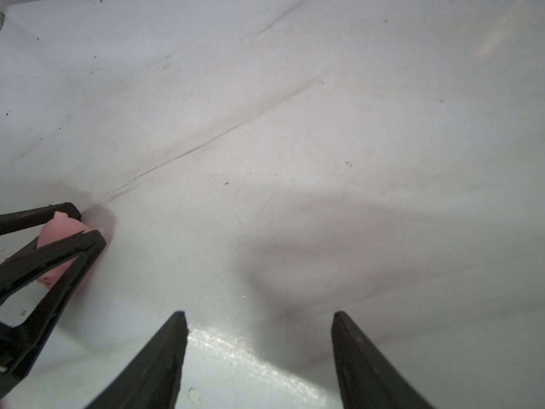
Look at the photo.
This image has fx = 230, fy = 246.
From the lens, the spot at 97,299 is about 15.0 centimetres away.
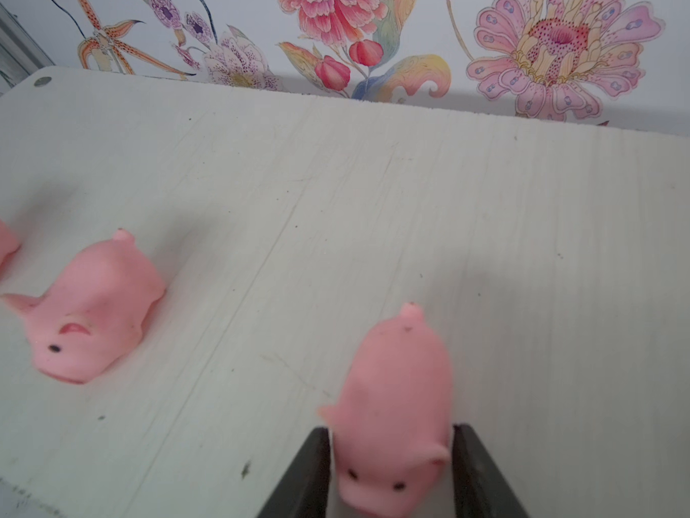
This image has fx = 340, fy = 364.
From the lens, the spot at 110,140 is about 21.9 centimetres away.
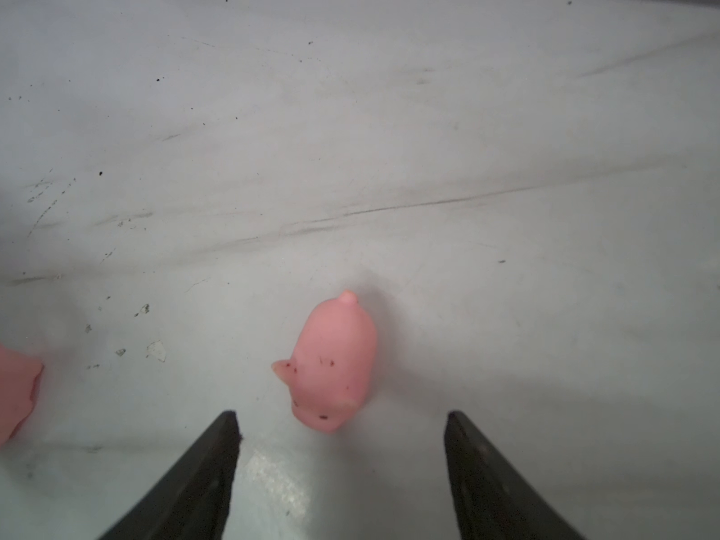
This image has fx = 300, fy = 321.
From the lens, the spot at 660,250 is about 12.0 centimetres away.
